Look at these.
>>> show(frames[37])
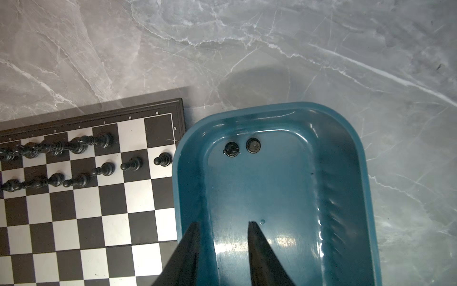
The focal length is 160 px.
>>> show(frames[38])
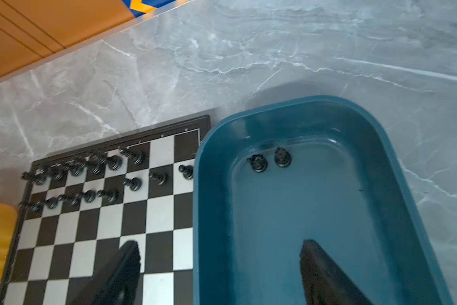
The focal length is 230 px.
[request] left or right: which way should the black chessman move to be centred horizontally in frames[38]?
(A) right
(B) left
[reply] (A) right
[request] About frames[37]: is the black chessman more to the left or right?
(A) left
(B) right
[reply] (A) left
